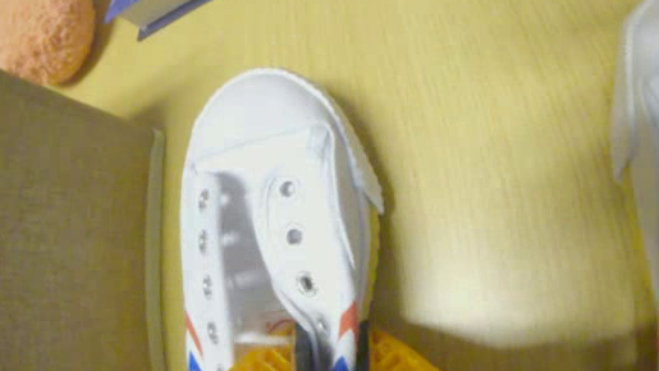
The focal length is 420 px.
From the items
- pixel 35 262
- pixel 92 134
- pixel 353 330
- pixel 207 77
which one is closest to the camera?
pixel 353 330

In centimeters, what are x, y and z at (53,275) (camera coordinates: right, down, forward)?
(-13.5, 5.1, 16.8)

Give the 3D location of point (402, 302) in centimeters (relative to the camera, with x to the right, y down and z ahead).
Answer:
(2.9, 5.4, 16.1)

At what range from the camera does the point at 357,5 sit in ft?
0.68

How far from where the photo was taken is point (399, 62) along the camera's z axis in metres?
0.19

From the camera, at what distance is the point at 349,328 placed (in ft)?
0.40

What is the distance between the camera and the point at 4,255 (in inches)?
5.74

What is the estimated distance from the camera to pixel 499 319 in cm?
14.3

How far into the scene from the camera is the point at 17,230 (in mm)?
155

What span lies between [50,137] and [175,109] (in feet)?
0.29

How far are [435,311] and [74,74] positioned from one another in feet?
1.24

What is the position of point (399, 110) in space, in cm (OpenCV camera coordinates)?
(3.1, -3.8, 18.3)

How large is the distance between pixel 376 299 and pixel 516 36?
14.7 centimetres

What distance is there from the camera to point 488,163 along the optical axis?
0.16 meters

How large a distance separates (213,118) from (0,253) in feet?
0.41

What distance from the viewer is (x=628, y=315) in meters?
0.12

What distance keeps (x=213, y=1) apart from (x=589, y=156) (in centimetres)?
26.3

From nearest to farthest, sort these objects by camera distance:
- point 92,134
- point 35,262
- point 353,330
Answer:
point 353,330 → point 35,262 → point 92,134

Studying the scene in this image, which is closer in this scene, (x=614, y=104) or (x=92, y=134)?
(x=614, y=104)

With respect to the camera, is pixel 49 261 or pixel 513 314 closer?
pixel 513 314

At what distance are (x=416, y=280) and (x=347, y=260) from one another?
4.7 centimetres

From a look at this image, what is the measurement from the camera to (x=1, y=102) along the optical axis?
153mm

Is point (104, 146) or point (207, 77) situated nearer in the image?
point (104, 146)
